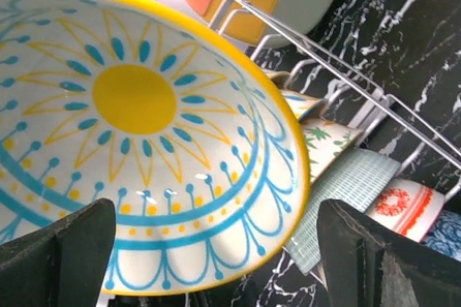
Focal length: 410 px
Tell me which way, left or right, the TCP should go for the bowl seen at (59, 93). I'm going with left.
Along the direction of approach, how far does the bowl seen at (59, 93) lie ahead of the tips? 31 mm from the fingertips.
